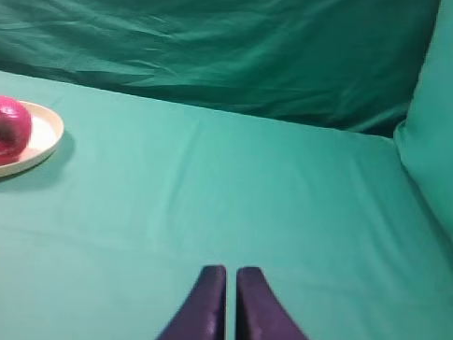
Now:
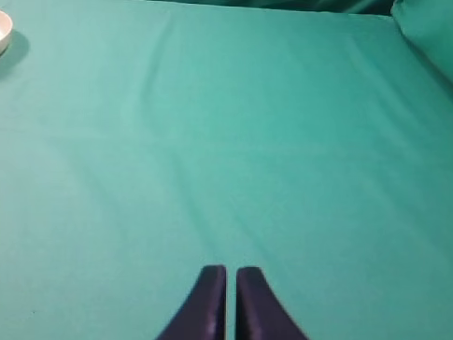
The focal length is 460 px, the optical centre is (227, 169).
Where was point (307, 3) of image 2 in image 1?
[320, 117]
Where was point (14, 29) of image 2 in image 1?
[64, 131]
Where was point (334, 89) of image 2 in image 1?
[335, 214]
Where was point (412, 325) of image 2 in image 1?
out of view
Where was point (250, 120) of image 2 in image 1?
[259, 241]
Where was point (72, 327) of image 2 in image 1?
out of view
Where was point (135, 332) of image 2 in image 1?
out of view
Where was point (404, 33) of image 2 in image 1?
[402, 160]
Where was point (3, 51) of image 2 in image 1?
[53, 151]
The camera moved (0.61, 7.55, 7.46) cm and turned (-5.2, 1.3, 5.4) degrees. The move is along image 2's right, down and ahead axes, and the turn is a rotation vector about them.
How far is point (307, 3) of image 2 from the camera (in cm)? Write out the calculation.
In image 1: (320, 117)
Lens distortion: small
Without the rotation = (320, 117) rotated by (5.2, -1.3, -5.4) degrees = (303, 66)
Shift in y = 66 - 3 = 63 px
Pixels from centre = 66 - 169 = -103 px
Depth = (focal length × move down - pixels from centre × move ahead) / shift = (460 × 7.55 - (-103) × 7.46) / 63 = (3473 - (-768.38)) / 63 = 4241.38 / 63 = 67.3 cm
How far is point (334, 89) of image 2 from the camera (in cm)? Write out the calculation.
In image 1: (335, 214)
Lens distortion: small
Without the rotation = (335, 214) rotated by (5.2, -1.3, -5.4) degrees = (325, 162)
Shift in y = 162 - 89 = 73 px
Pixels from centre = 162 - 169 = -7 px
Depth = (focal length × move down - pixels from centre × move ahead) / shift = (460 × 7.55 - (-7) × 7.46) / 73 = (3473 - (-52.22)) / 73 = 3525.22 / 73 = 48.3 cm
